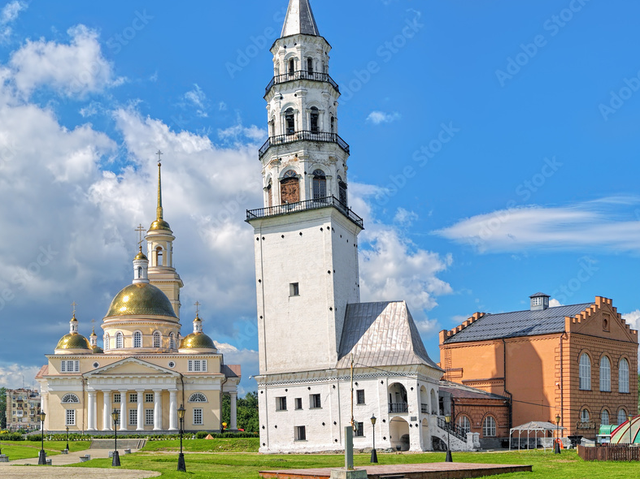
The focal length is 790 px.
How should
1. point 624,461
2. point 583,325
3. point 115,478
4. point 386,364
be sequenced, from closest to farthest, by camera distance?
point 115,478 < point 624,461 < point 386,364 < point 583,325

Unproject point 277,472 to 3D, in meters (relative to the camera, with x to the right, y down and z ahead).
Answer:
(-1.50, 8.26, 27.99)

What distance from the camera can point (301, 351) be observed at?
50.2 meters

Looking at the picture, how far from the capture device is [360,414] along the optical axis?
4783cm

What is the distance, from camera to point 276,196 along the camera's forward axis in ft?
174

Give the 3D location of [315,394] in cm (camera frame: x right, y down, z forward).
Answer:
(-30, 972, 4919)

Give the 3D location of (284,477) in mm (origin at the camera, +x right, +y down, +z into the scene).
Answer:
(-1238, 8251, 27288)

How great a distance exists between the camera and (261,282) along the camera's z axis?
5186 centimetres

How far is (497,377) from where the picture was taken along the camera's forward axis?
57.9 meters

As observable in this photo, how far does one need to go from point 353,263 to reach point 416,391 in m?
11.2

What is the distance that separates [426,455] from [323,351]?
35.6ft

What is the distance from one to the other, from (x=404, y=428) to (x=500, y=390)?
475 inches

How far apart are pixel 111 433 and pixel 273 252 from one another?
35.6 m

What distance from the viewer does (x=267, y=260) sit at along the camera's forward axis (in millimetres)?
51901

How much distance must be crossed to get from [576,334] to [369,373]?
16.9m

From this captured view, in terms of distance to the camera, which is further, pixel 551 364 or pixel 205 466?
pixel 551 364

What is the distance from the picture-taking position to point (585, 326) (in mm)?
56552

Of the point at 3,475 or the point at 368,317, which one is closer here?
the point at 3,475

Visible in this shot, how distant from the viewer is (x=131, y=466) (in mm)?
34248

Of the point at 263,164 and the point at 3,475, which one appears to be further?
the point at 263,164

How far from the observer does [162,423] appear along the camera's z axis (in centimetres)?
8011

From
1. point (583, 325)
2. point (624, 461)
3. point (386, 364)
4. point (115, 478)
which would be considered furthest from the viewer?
point (583, 325)

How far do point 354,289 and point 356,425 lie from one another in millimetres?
9980
